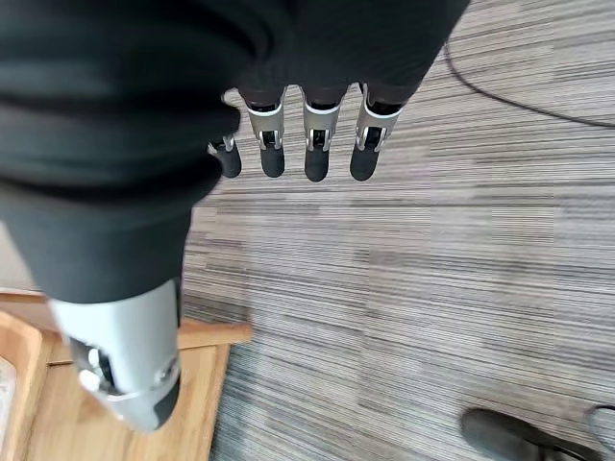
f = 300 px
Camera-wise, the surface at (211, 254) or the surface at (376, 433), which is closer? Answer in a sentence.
The surface at (376, 433) is in front.
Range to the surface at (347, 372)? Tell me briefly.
595 mm.
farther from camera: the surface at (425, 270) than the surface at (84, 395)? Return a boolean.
True
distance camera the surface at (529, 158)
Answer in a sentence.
The surface at (529, 158) sits about 509 mm away.
